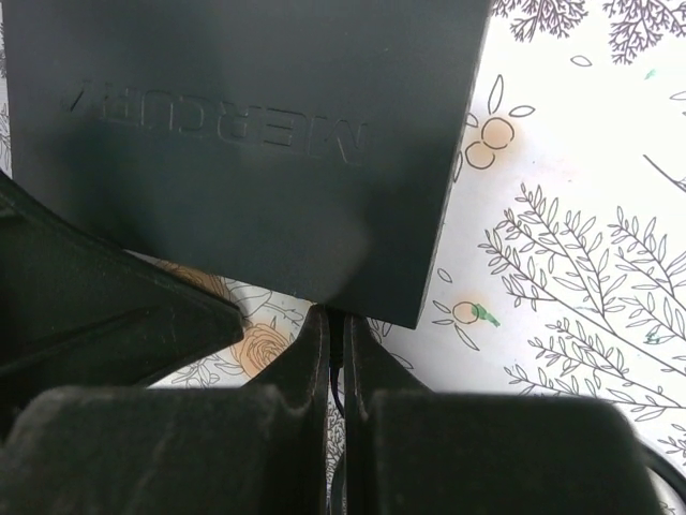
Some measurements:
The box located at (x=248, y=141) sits 12.3 cm from the camera.
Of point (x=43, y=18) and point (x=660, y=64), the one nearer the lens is point (x=660, y=64).
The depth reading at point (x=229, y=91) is 12.0 cm.
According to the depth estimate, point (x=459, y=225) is 13.7 cm from the camera.
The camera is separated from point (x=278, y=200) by 12.5 cm.
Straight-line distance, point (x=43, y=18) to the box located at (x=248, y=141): 8.0 cm.
